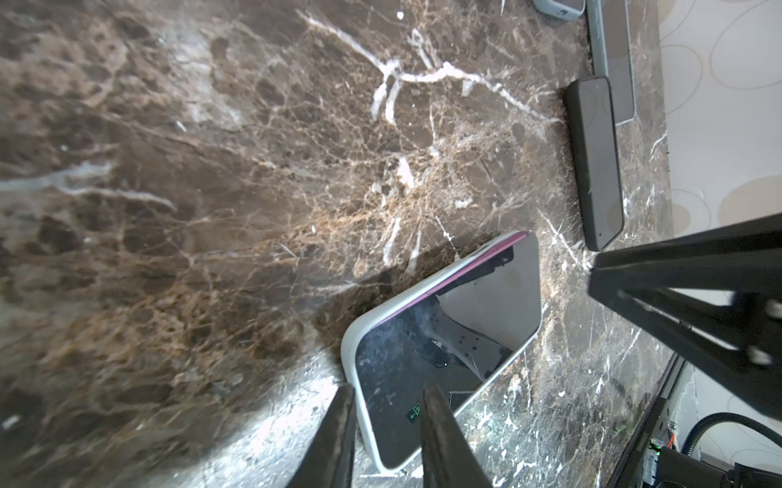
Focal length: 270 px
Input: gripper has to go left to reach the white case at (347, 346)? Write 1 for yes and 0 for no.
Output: 1
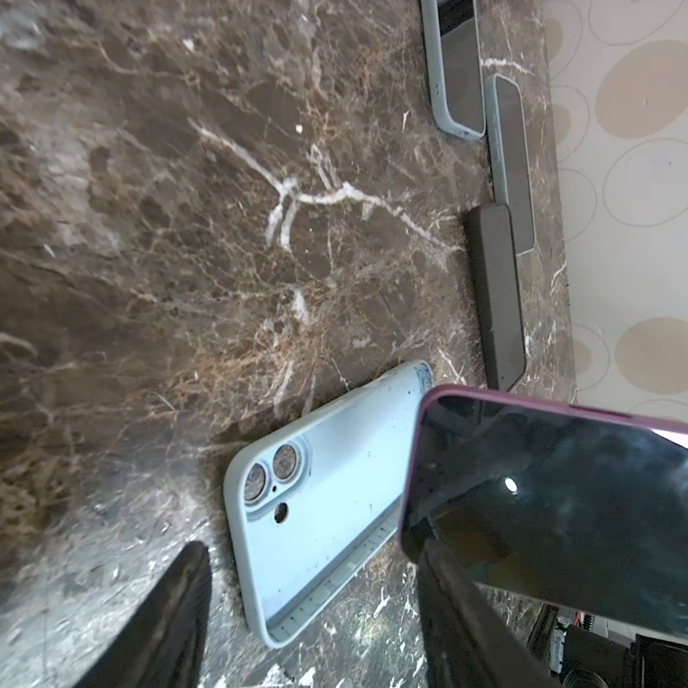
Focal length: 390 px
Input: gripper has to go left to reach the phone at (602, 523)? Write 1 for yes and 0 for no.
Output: 0
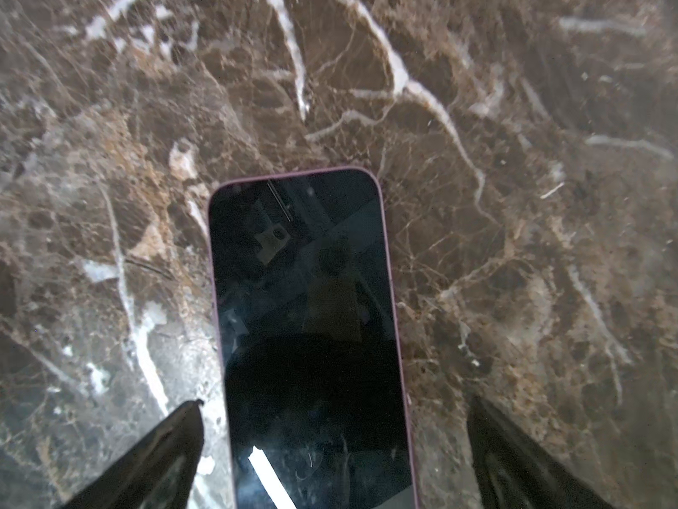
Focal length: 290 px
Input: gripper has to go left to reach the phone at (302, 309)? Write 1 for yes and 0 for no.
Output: 1
